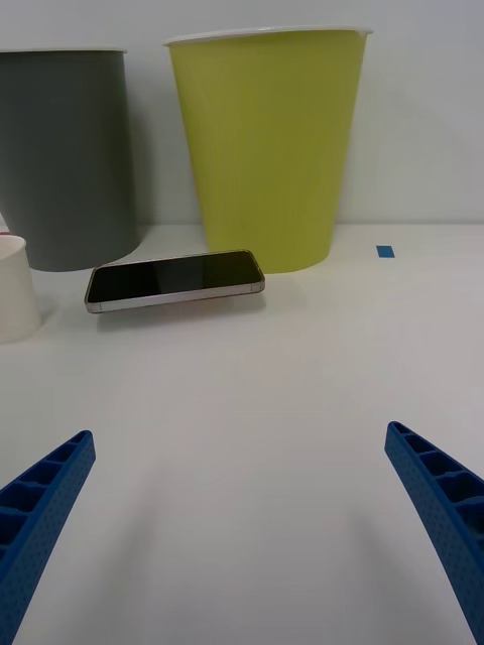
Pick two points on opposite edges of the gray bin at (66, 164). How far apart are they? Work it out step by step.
Actual span ≈ 22.8 cm
Opposite edges: (55, 50), (73, 269)
Apparent span = √((73 − 55)² + (269 − 50)²) = 220 px
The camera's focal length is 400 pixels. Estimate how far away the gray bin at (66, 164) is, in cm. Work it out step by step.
Depth = focal length × actual span / apparent span = 400 × 22.8 / 220 = 41.5 cm
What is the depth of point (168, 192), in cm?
59.9
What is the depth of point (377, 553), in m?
0.191
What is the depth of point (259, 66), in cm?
32.9
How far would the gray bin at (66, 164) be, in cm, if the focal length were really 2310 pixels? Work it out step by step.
Depth = focal length × actual span / apparent span = 2310 × 22.8 / 220 = 239.4 cm
